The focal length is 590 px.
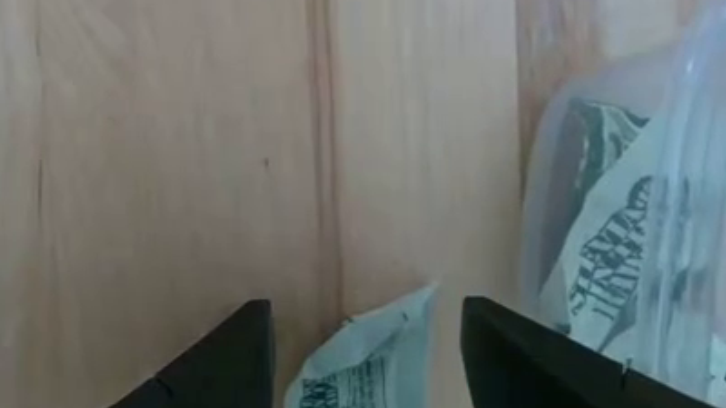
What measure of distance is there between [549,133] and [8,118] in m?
0.107

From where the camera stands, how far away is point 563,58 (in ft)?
0.444

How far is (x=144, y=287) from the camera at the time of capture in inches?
3.90

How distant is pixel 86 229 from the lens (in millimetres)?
94

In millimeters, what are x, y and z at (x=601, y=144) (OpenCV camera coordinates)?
(51, -13, 131)

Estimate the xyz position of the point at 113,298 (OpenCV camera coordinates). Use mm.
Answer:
(-43, 16, 97)

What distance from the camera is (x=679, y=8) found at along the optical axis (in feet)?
0.491

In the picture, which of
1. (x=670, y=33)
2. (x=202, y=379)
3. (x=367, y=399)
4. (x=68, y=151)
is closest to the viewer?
(x=202, y=379)

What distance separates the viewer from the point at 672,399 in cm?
7.0

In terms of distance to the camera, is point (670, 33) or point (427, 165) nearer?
point (427, 165)

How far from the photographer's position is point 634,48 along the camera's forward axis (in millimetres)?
144

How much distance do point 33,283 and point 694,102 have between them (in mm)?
143

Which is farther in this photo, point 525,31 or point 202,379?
point 525,31

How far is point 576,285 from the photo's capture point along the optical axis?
0.127 metres

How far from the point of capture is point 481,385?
0.097 m

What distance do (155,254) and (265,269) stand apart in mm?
20

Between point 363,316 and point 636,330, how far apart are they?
60 millimetres

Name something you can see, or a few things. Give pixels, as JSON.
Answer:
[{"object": "clear tub", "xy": [686, 227]}]
